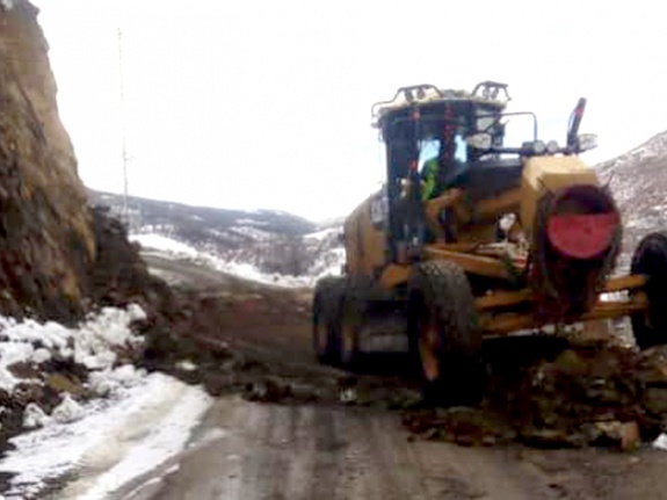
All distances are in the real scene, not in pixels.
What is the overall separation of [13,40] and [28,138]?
2.63 meters

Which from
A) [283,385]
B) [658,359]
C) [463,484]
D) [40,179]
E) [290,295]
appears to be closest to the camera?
[463,484]

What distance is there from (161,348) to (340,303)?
9.25ft

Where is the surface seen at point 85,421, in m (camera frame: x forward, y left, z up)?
(9.34, 2.27, -1.57)

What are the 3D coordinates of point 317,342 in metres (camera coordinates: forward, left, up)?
(15.29, 0.24, -1.40)

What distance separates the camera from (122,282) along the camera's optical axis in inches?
618

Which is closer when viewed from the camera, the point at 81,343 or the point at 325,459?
the point at 325,459

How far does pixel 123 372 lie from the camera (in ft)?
38.0

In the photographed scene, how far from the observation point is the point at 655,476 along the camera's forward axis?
6.73 meters

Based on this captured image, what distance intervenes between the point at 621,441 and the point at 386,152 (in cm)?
586

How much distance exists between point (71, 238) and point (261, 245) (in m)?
45.2

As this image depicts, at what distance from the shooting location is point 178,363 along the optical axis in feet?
40.1

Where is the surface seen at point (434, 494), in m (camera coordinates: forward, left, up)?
(6.64, -0.66, -1.60)

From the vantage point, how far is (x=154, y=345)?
42.4ft

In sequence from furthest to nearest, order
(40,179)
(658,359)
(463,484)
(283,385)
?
(40,179)
(283,385)
(658,359)
(463,484)

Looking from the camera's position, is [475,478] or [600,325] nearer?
[475,478]

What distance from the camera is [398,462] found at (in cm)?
752

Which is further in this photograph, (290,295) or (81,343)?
(290,295)

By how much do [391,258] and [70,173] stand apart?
663cm

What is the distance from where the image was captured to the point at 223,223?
236 ft

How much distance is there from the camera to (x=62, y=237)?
47.3 feet

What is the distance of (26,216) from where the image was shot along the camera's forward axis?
1299 cm

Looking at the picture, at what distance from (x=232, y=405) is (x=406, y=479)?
337 centimetres
